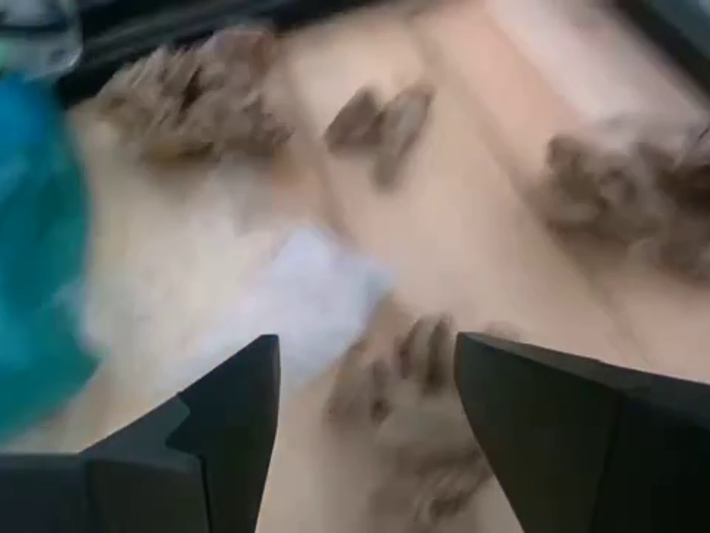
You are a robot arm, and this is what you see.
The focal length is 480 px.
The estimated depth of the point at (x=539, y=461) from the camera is 0.081 m.
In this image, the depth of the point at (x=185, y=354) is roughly 0.185 m.
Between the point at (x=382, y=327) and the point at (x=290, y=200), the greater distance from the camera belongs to the point at (x=290, y=200).
